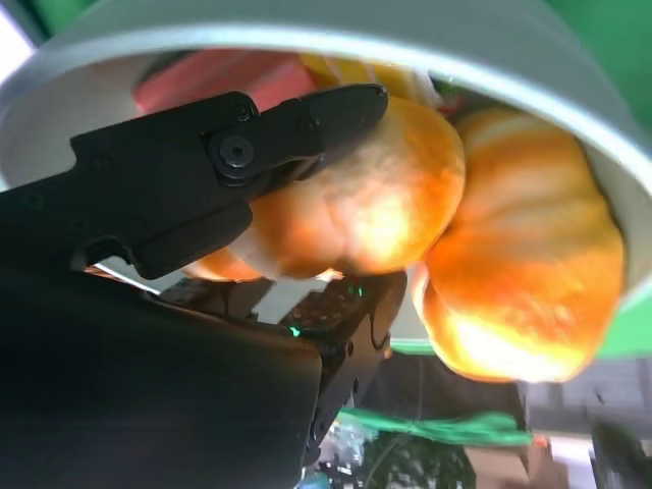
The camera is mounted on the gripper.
- please estimate depth for the point at [544, 314]
(in millimetres)
- 130 millimetres
- How far into the scene is the point at [34, 291], counting from the camera? (in millimetres)
- 53 millimetres
- Estimate depth: the point at [494, 274]. (in millimetres)
- 134 millimetres
- what is distance of the point at [114, 288] to the camera
(in millimetres)
- 61 millimetres
- Tell me how far it is between the point at [544, 314] and the point at [34, 291]. (in millimetres)
- 135 millimetres
